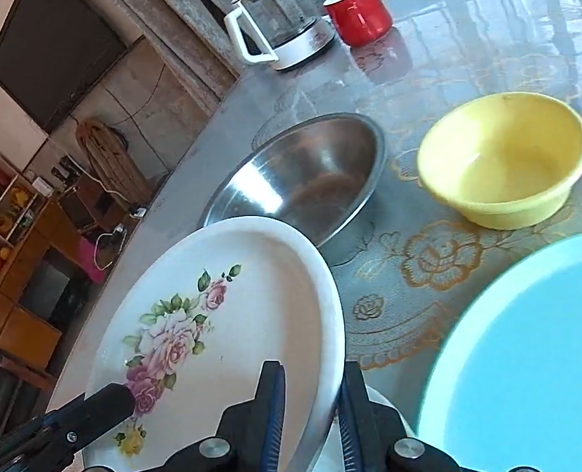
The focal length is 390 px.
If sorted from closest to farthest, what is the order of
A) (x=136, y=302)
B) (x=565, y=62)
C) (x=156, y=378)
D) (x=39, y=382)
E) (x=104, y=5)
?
(x=156, y=378), (x=136, y=302), (x=565, y=62), (x=104, y=5), (x=39, y=382)

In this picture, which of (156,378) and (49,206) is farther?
(49,206)

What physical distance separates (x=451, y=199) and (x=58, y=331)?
295.2cm

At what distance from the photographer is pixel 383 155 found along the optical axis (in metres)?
0.256

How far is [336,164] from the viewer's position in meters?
0.340

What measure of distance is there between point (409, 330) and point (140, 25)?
1.338m

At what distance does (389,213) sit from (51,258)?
10.171 ft

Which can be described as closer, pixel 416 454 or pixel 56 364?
pixel 416 454

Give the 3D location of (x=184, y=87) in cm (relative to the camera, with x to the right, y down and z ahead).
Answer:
(-40.7, -56.9, 137.5)

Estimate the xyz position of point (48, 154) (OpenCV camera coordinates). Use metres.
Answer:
(-1.584, -0.559, 2.165)

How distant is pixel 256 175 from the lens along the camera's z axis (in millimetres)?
366

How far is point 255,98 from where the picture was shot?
26.67 inches

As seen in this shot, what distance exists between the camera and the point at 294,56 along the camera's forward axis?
0.642 m

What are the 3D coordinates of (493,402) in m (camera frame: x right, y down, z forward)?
(0.098, 0.079, 0.158)

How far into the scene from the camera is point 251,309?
0.158 m

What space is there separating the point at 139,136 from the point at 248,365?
187.0cm

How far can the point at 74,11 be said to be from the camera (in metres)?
1.223

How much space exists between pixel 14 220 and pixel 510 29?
320.4 cm

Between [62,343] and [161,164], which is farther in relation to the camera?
[62,343]

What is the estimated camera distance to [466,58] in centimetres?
38.0

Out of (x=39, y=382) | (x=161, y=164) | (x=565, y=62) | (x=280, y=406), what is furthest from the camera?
(x=39, y=382)

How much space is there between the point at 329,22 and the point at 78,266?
268.4 centimetres

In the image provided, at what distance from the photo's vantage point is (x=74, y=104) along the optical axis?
5.519ft
